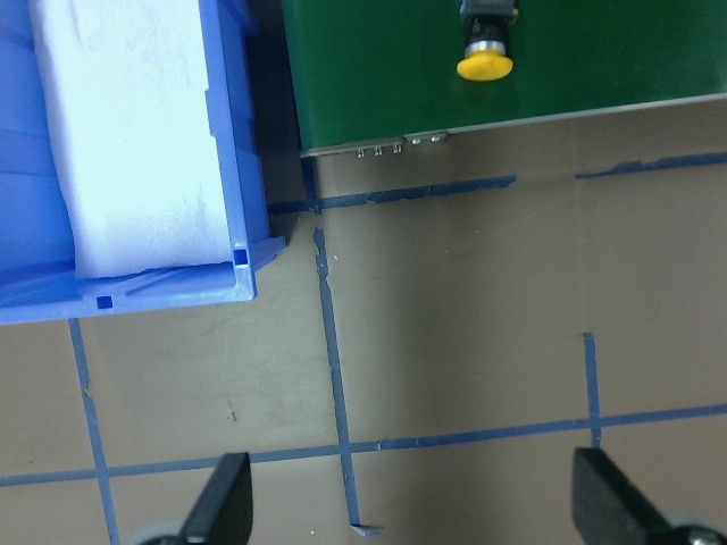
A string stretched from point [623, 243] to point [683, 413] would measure 17.6 cm.
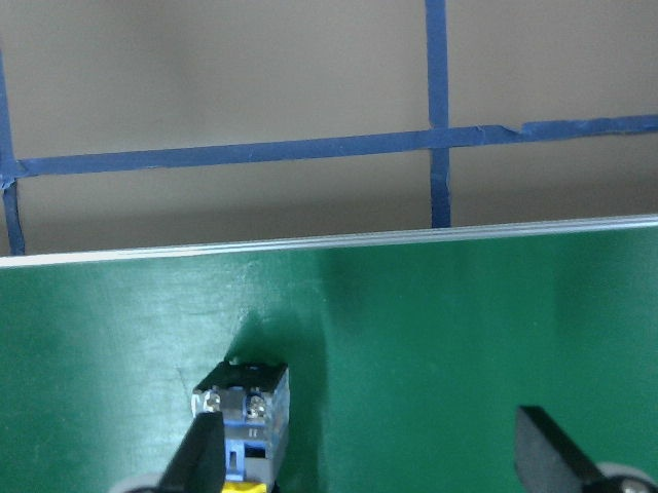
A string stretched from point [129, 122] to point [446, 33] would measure 17.6 cm.
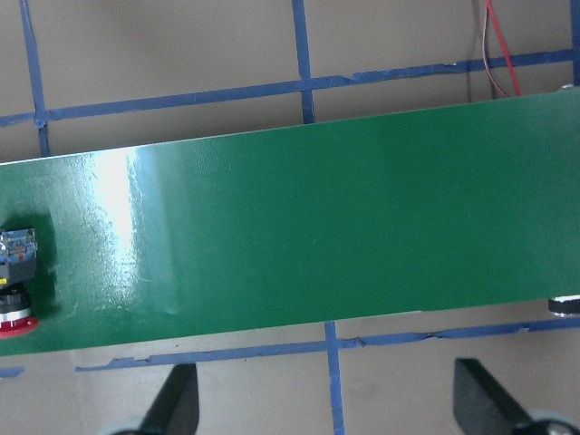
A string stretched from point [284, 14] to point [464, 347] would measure 34.4 cm.
